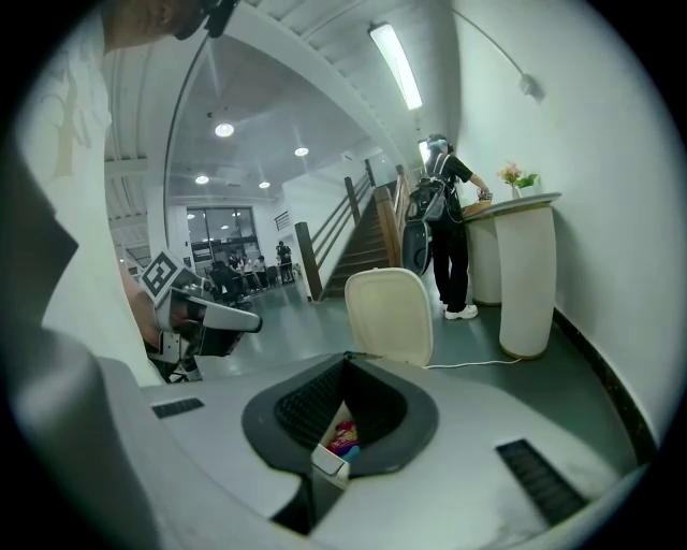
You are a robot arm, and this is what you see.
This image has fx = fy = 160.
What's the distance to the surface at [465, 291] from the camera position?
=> ~1108mm
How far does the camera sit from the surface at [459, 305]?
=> ~1110mm
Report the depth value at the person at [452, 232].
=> ~1075mm
